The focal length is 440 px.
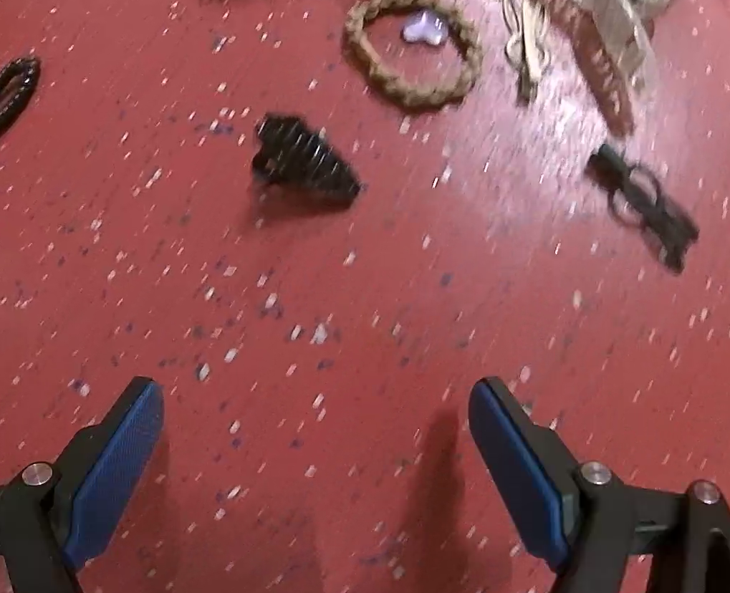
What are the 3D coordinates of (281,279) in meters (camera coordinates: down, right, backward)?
(-0.006, -0.028, -0.148)

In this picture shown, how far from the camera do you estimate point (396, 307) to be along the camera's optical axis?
0.143m

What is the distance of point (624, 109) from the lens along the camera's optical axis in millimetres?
143

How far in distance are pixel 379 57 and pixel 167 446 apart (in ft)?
0.556

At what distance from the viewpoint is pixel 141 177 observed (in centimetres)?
15.9

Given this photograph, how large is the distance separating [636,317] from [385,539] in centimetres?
11.4

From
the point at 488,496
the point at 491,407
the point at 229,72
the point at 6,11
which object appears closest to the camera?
the point at 491,407

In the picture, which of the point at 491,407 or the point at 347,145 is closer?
the point at 491,407

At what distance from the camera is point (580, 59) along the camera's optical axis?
0.148 meters

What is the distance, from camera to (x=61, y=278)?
157 mm

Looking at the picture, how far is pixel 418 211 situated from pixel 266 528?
122 millimetres

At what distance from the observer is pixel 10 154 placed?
171mm

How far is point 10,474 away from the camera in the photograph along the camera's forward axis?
0.489ft

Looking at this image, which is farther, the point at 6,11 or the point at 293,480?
the point at 6,11

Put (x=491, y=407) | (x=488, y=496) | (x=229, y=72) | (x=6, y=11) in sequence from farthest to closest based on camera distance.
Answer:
(x=6, y=11) > (x=229, y=72) > (x=488, y=496) > (x=491, y=407)

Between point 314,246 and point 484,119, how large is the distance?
0.078 meters

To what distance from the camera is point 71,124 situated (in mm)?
168

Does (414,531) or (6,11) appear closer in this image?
(414,531)

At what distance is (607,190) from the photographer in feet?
0.462

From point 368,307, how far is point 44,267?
0.478ft

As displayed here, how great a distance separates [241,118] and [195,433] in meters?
0.121

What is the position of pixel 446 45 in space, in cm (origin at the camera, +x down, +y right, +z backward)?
(-9.9, 3.5, -15.3)

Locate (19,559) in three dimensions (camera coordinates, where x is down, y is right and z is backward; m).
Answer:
(0.044, -0.052, -0.044)
